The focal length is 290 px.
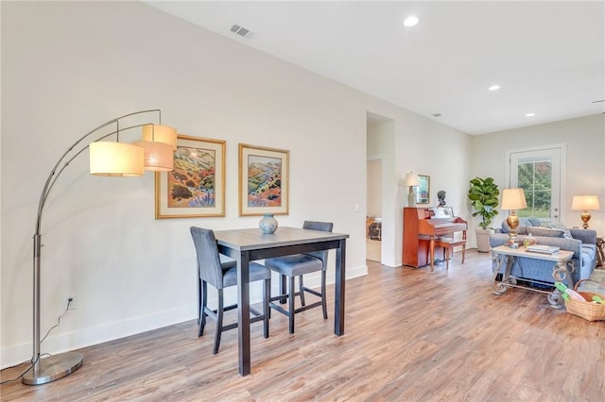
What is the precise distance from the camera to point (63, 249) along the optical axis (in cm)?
230

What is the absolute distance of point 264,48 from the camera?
11.1 feet

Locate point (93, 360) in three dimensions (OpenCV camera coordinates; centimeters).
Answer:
(-160, 122, 218)

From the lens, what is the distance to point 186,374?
6.64 ft

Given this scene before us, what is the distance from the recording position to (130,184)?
2596 mm

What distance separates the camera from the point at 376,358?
224cm

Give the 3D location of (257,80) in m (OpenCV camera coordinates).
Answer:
(-0.54, -1.44, 3.42)

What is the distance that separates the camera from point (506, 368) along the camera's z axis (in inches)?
82.3

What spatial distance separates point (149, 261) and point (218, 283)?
919 millimetres

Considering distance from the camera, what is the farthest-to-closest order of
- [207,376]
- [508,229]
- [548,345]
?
[508,229], [548,345], [207,376]

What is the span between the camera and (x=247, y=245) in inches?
79.7

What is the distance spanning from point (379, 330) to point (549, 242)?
2.84 metres

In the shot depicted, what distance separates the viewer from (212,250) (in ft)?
7.20

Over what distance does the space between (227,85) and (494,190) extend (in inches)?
258

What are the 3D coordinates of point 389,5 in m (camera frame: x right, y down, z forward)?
(0.79, -1.78, 2.59)

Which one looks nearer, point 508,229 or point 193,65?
point 193,65

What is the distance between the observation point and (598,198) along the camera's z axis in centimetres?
568

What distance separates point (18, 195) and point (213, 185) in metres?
1.49

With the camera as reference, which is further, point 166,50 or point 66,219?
point 166,50

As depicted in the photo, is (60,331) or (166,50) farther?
(166,50)

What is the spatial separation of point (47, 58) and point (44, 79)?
6.9 inches

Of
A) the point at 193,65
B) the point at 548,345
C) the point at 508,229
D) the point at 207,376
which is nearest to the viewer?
the point at 207,376

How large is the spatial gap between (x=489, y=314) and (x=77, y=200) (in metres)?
4.12
